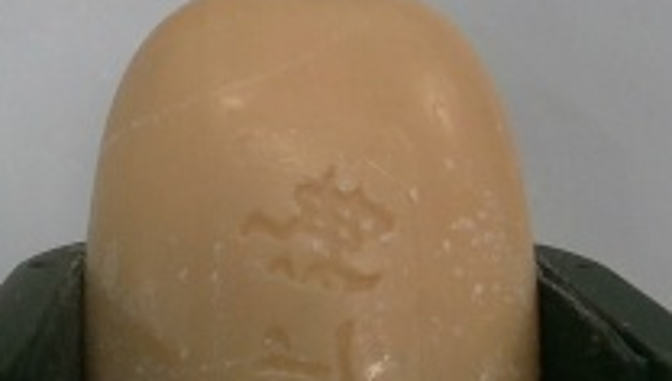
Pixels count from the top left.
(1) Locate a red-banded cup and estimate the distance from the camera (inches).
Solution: I can't tell, because I don't see any red-banded cup.
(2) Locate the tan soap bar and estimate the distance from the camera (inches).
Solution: <315, 308>, 2.7 in
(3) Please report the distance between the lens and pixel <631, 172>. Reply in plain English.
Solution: Depth: 5.9 in.
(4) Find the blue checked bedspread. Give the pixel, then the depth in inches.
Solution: No blue checked bedspread in view, so I can't say.
